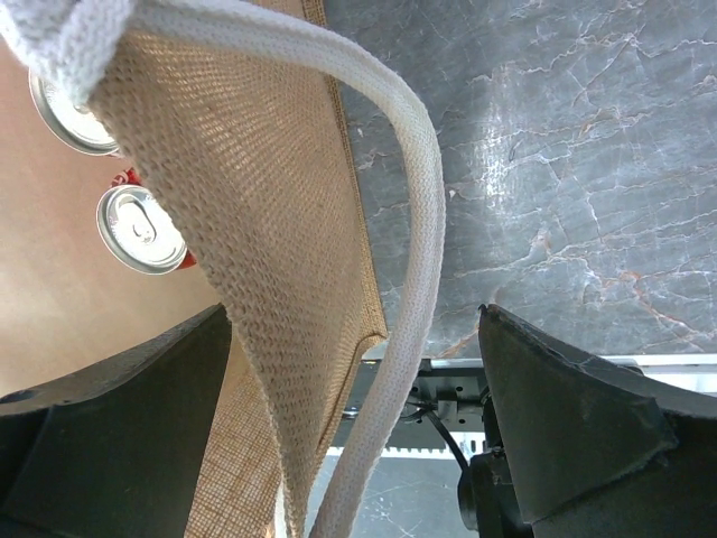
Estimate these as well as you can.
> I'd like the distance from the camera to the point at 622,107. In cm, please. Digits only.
27.1
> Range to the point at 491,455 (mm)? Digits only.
306
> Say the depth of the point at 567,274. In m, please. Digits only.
0.330
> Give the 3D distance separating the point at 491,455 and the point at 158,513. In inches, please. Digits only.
10.3
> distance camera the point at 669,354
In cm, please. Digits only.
34.7
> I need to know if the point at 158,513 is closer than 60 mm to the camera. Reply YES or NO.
NO
